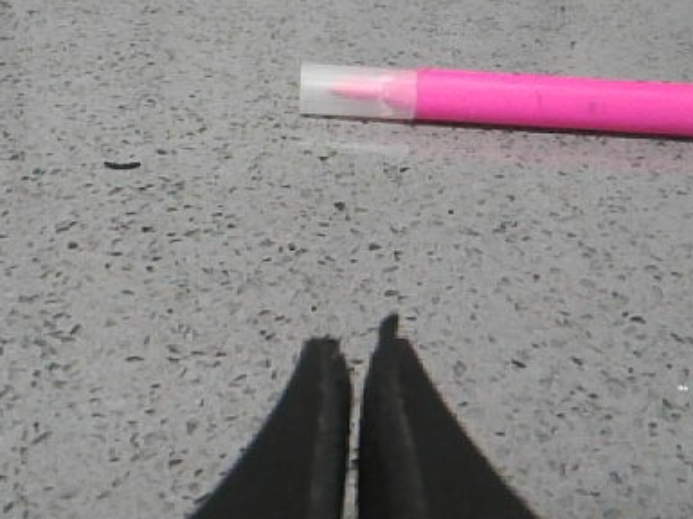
Q: lateral delta fingertips to the pen near <333, 91>
Tell me briefly.
A: Close to 6 mm to the left.
Q: Tell me how far into the scene the pen near <333, 91> sits, measured from the camera. Tell me briefly.
A: Looks like 268 mm.
